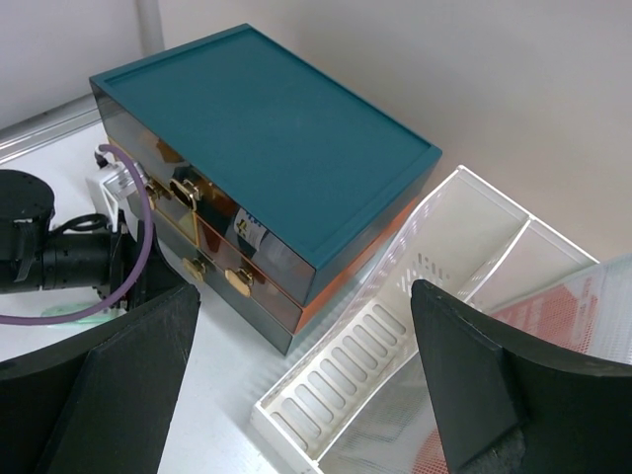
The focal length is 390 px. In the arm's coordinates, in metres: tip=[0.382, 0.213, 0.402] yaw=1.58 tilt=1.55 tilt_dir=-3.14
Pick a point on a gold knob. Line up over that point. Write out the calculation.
Gold knob: at (240, 278)
Where the gripper would land: (267, 403)
Offset right in the picture ≈ -0.032 m
Offset up in the picture ≈ 0.156 m
Picture right, in the arm's axes = (cos(yaw), sin(yaw)) = (cos(1.58), sin(1.58)) = (-0.009, 1.000)
Picture up, in the arm's axes = (-sin(yaw), cos(yaw)) = (-1.000, -0.009)
Move = offset right × picture right + offset up × picture up = -0.032 × (-0.009, 1.000) + 0.156 × (-1.000, -0.009) = (-0.156, -0.033) m
Target = tip + move = (0.382, 0.213) + (-0.156, -0.033) = (0.226, 0.180) m
Length of the move = √((-0.156)² + (-0.033)²) = 0.159 m
Lined up to begin with (within 0.02 m)? 0.159 ≥ 0.02, so no
